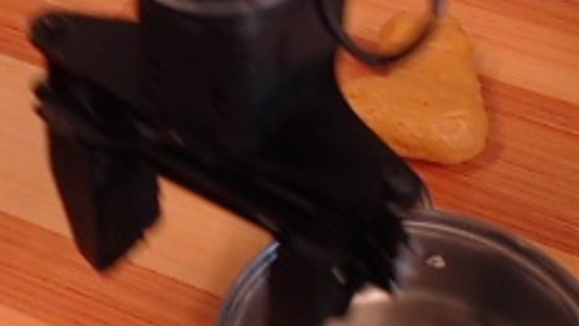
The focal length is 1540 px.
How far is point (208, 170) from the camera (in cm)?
35.6
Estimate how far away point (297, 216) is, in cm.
34.5
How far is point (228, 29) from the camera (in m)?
0.312
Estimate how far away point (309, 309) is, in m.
0.347
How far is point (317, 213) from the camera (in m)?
0.340
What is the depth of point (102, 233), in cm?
38.9
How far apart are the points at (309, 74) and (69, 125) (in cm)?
5.8
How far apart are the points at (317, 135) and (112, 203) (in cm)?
6.9
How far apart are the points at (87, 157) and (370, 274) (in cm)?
7.3
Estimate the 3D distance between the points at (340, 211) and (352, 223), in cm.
0.4
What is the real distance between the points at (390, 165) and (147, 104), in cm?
5.6
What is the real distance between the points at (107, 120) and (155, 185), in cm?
4.0
